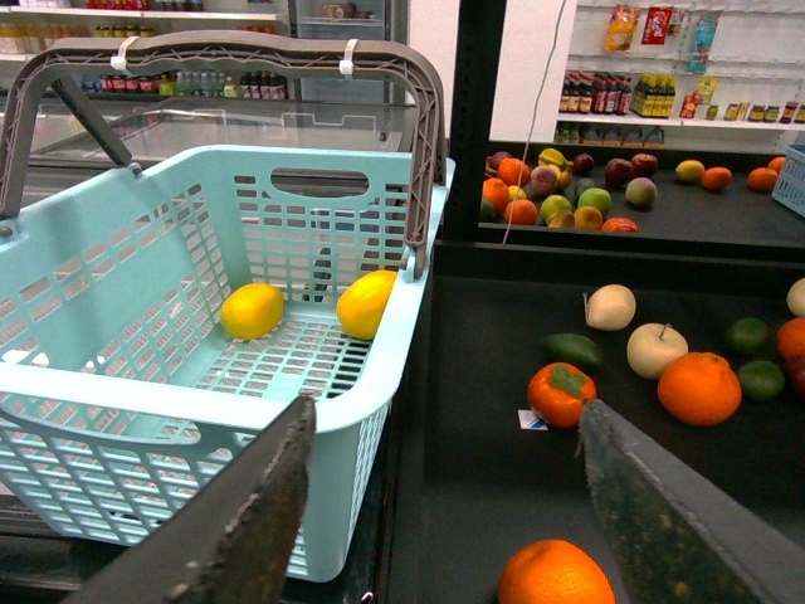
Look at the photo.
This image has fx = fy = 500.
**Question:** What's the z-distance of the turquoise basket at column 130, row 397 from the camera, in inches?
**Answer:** Approximately 7.9in.

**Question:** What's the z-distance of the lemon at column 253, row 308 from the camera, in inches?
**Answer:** Approximately 20.8in.

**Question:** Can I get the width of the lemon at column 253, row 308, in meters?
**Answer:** 0.064m or so.

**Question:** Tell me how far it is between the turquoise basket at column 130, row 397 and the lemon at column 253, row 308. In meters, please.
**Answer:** It's about 0.333m.

